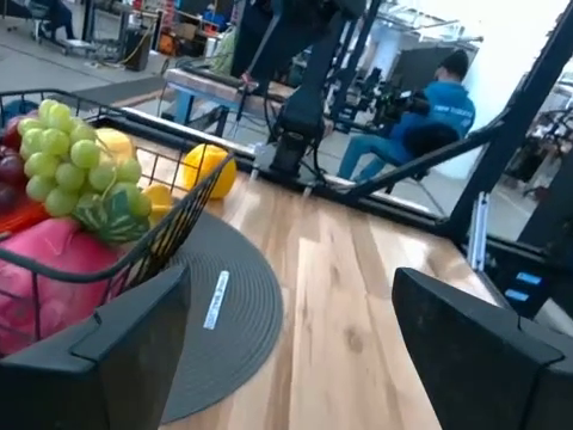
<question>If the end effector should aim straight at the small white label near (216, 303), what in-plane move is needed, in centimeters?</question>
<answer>Left: 6.0cm, down: 15.7cm.</answer>
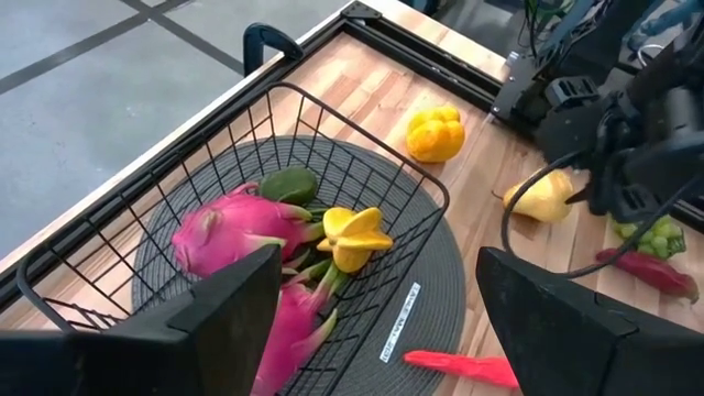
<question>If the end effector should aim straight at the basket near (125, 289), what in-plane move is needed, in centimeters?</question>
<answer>Left: 24.3cm, down: 15.2cm.</answer>
